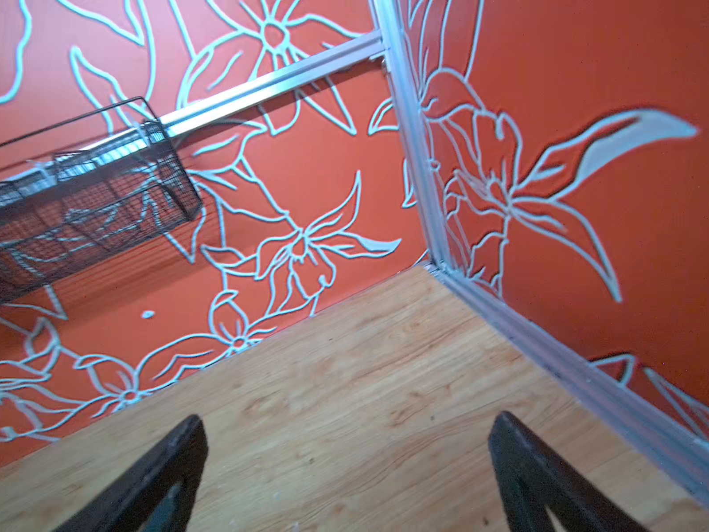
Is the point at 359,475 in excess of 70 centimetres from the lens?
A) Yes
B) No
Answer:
B) No
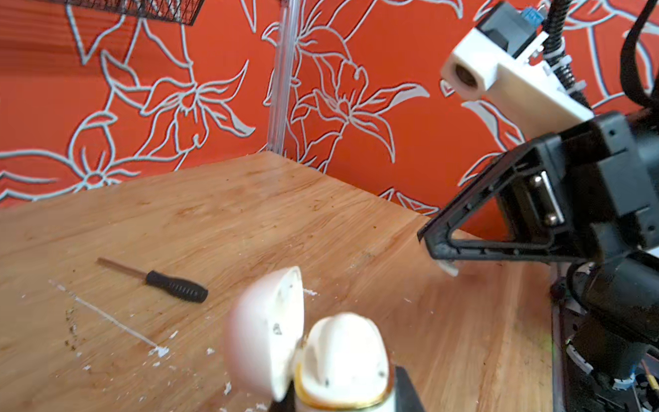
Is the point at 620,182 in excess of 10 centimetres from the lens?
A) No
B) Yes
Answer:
B) Yes
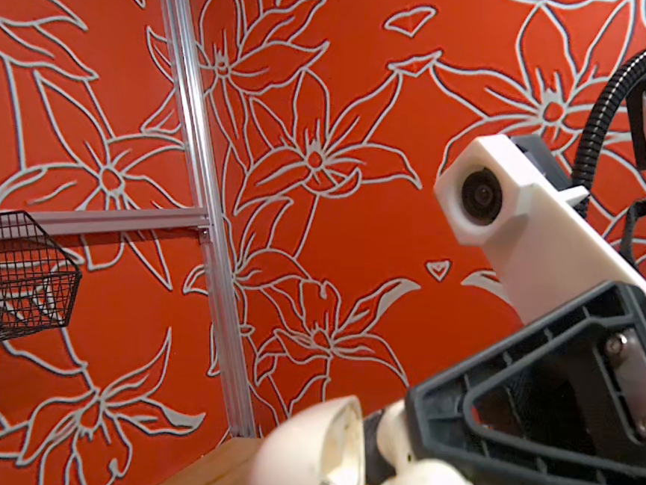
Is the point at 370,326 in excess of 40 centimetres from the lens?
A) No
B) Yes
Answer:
B) Yes
